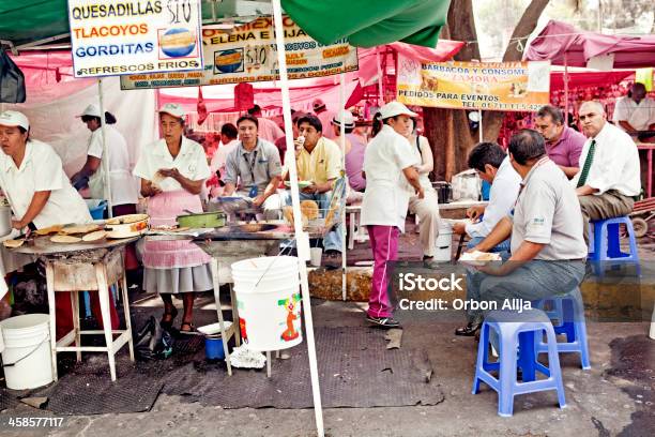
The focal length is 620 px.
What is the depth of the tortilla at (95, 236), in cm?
427.7
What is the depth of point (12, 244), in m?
4.28
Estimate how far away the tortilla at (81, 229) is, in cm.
448.4
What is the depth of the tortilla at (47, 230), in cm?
454.5
